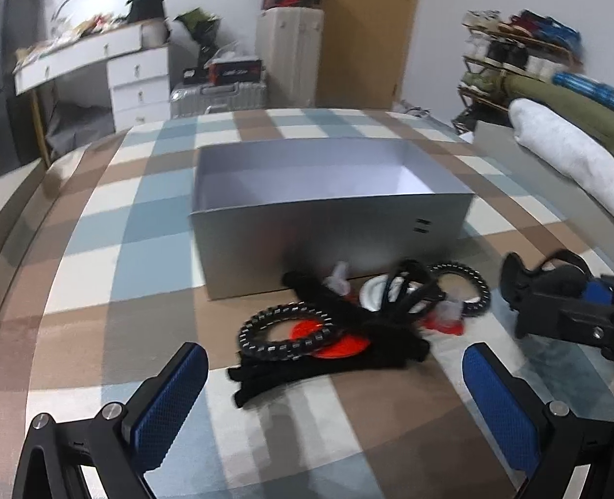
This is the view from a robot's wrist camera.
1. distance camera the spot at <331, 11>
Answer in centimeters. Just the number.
164.8
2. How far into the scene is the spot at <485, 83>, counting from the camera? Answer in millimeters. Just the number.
1259
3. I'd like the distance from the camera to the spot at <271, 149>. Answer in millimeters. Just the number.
231
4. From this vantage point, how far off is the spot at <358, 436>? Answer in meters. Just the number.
0.123
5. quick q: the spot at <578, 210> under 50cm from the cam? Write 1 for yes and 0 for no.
1
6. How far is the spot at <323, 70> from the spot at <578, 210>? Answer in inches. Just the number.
82.9
